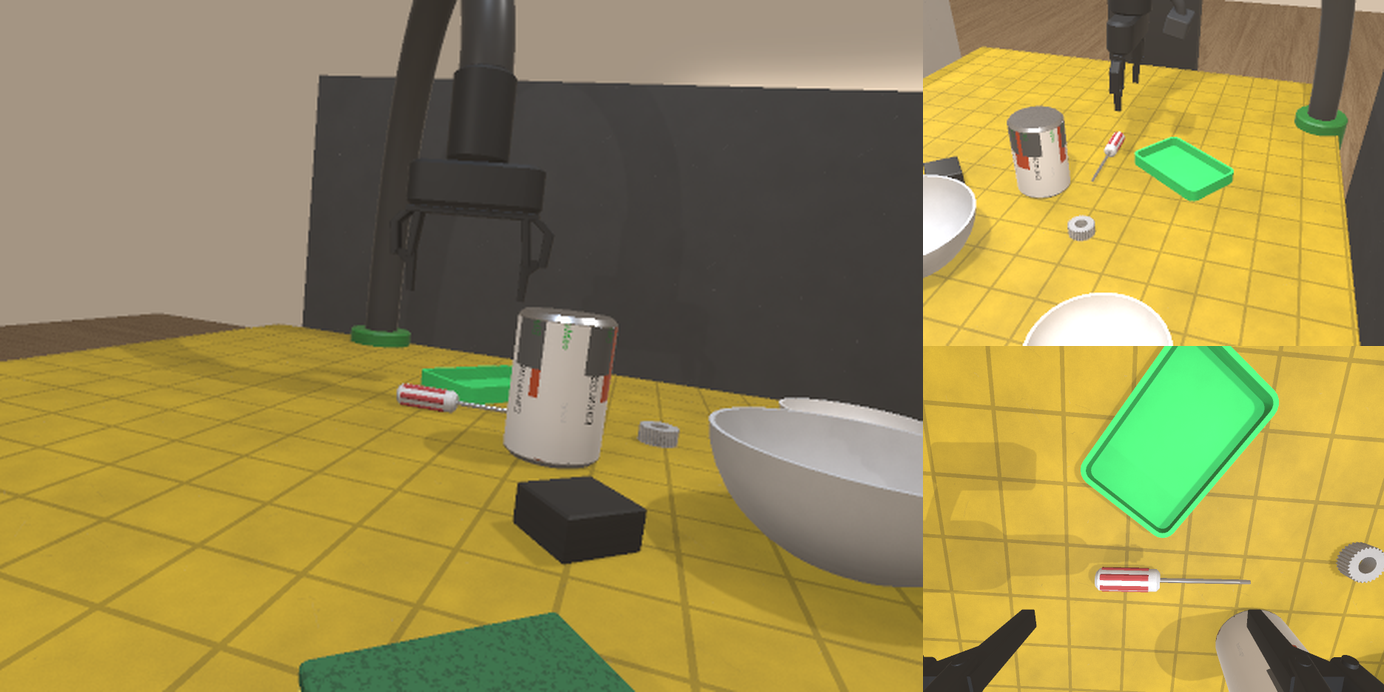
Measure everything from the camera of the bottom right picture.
From the viewpoint of this shot, is the spot at pixel (1199, 555) under 20 in away? Reply YES or NO. -> YES.
From the viewpoint of this shot, is the spot at pixel (1359, 357) under 14 in away? Reply YES or NO. -> YES.
From the viewpoint of this shot, is the screwdriver at (1144, 579) under 5 in away? Reply YES or NO. -> NO.
From the viewpoint of this shot, is the can at (1255, 675) under 3 in away? Reply YES or NO. -> NO.
From the viewpoint of this shot, is the tray at (1179, 430) under 4 in away? Reply YES or NO. -> NO.
